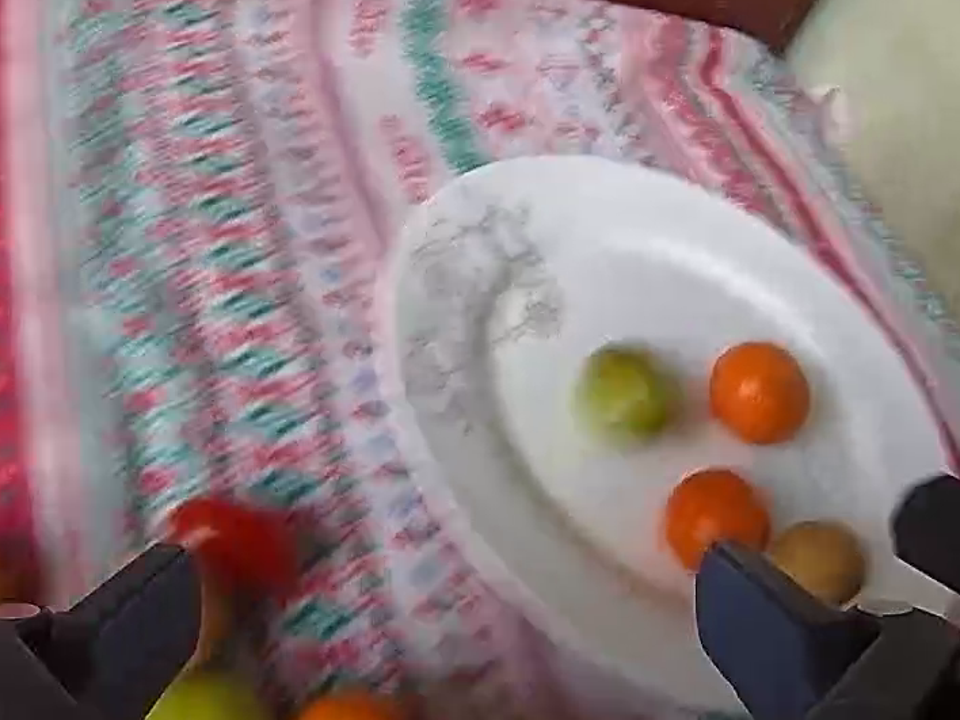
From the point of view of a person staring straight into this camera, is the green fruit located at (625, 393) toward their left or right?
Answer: Left
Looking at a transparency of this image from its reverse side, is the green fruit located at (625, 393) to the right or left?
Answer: Left
